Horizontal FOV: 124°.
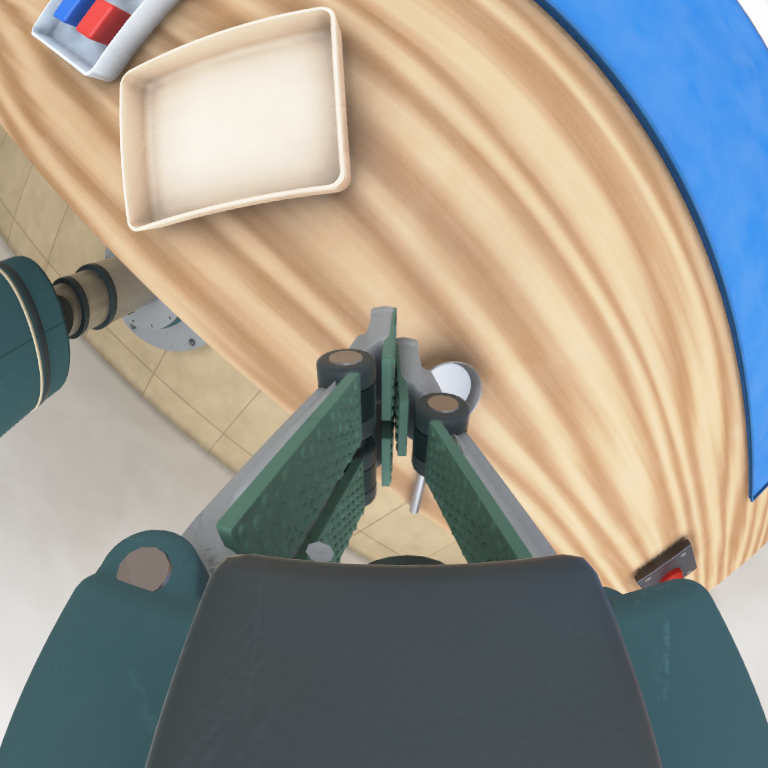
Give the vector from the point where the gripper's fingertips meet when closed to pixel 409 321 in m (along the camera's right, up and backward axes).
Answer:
(0.013, 0.041, -0.078)

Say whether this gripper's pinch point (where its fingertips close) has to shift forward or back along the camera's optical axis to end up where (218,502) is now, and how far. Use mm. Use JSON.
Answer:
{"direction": "back", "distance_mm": 110}

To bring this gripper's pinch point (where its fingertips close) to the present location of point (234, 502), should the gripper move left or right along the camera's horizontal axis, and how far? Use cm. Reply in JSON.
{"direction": "left", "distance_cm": 3.3}

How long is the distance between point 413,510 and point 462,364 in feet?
0.53

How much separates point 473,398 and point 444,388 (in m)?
0.03

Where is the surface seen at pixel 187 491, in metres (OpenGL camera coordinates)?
(-0.708, -0.387, -1.099)

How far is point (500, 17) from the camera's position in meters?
0.14

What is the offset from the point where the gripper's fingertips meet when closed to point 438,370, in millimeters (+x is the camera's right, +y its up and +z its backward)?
(35, 6, -80)

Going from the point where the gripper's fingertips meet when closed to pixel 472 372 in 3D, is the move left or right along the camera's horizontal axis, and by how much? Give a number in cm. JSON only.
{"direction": "right", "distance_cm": 6.0}

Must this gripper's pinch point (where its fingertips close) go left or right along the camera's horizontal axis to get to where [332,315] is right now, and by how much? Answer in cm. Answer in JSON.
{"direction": "left", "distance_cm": 4.3}

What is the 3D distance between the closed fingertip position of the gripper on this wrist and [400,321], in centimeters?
8.9

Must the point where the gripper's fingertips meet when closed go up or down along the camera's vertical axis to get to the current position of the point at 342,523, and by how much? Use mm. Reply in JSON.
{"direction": "down", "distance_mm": 50}

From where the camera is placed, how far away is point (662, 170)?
0.602ft

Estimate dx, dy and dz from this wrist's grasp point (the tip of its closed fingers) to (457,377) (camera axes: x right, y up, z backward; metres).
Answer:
(0.050, 0.001, -0.086)

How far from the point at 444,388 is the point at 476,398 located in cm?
2.7

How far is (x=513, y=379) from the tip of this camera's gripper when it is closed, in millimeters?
139

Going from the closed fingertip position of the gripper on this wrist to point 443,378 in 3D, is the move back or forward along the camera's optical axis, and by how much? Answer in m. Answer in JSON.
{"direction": "forward", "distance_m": 0.084}

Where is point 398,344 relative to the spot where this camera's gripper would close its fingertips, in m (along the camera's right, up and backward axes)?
(0.002, 0.016, -0.002)

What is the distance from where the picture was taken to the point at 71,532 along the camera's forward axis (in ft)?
2.17

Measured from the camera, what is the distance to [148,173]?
0.637ft
